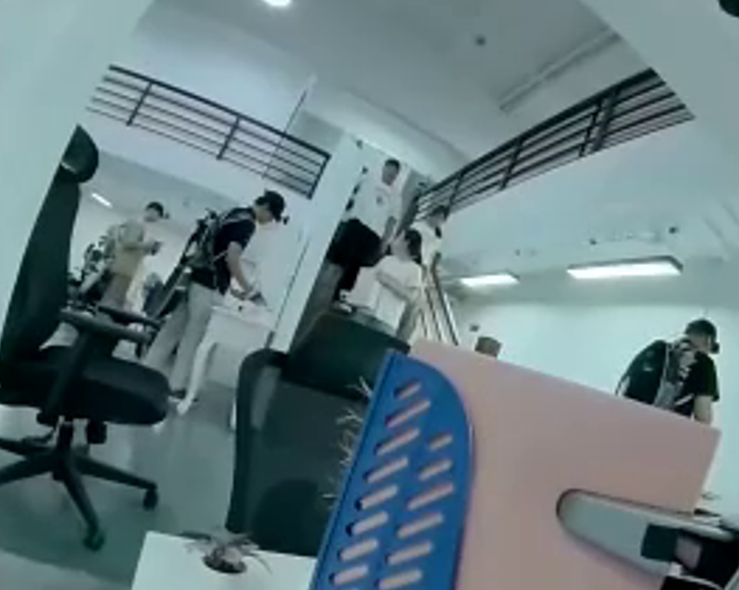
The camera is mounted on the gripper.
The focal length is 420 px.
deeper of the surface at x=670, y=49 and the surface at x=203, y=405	the surface at x=203, y=405
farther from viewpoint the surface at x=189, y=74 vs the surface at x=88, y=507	the surface at x=189, y=74
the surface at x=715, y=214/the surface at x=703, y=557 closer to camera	the surface at x=703, y=557
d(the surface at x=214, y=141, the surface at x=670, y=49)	600 centimeters
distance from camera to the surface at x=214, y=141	627 centimeters
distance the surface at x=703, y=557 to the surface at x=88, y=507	143 centimeters
